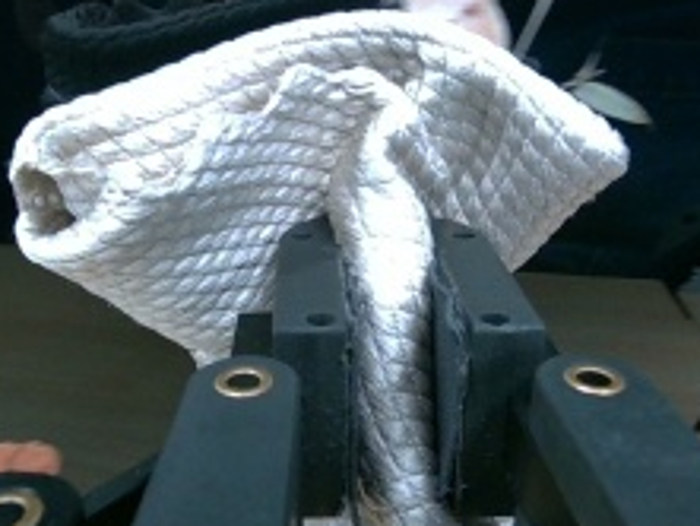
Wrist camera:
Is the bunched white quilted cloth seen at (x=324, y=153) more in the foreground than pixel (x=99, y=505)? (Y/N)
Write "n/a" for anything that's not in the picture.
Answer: N
